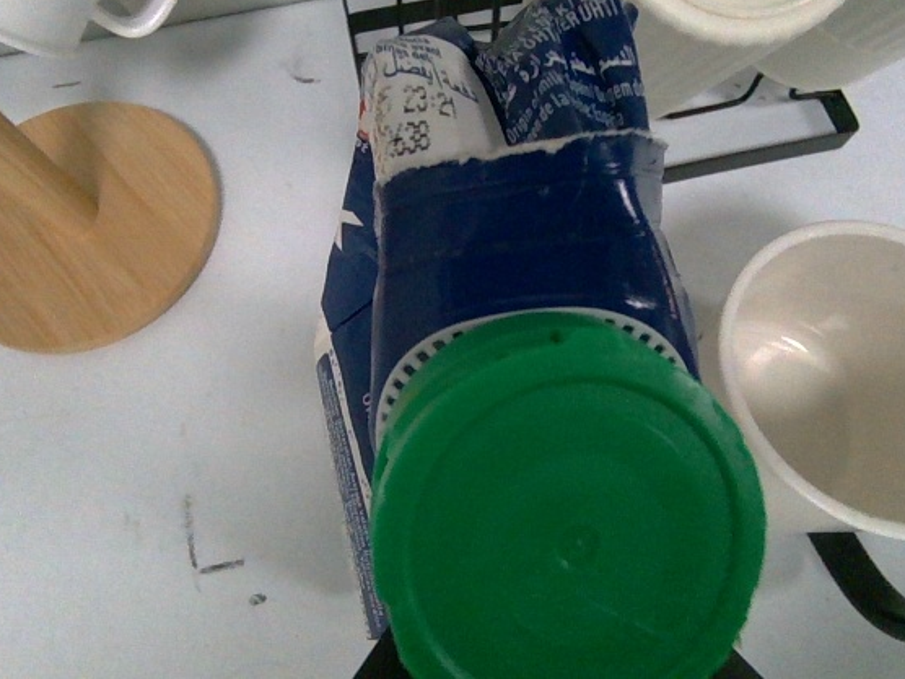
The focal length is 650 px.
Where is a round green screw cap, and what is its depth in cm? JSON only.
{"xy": [567, 520], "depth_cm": 5.8}
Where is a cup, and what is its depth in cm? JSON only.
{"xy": [845, 316], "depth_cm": 24.2}
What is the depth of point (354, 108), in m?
0.33
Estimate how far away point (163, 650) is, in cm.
23.7
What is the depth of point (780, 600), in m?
0.24
